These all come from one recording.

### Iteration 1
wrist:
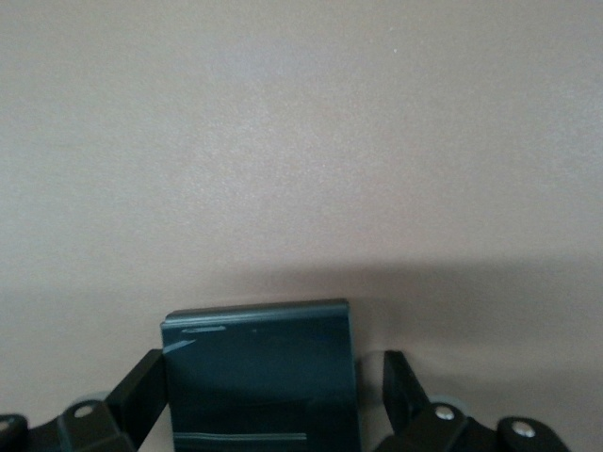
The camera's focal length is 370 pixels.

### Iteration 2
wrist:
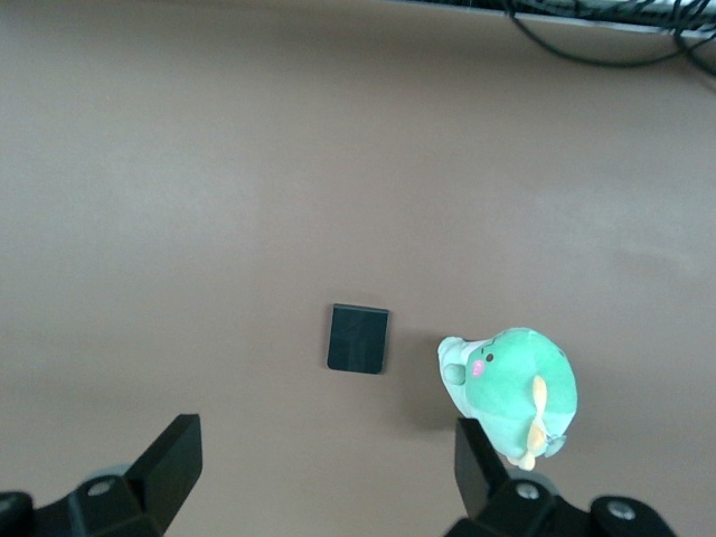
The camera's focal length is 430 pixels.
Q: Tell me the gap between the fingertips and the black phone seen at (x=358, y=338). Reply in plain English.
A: The black phone seen at (x=358, y=338) lies roughly 15.7 in from the fingertips.
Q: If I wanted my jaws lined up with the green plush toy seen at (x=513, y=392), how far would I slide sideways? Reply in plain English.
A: Laterally, the green plush toy seen at (x=513, y=392) lies away from the gripper tips by 6.0 in right.
